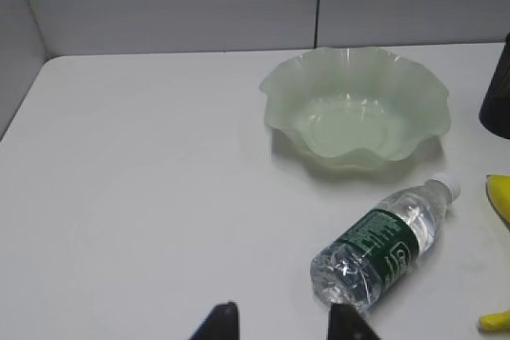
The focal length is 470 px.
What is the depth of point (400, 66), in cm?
57.3
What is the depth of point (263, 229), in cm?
46.2
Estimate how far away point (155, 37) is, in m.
0.670
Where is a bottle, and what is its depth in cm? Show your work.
Pixel: (381, 246)
Edges: (360, 218), (413, 266)
Span in pixels = sqrt((413 - 360)**2 + (266 - 218)**2) = 72 px
Actual span ~ 6.0 cm
Distance from the camera = focal length * actual span / span in pixels = 470 * 6.0 / 72 = 39.2 cm
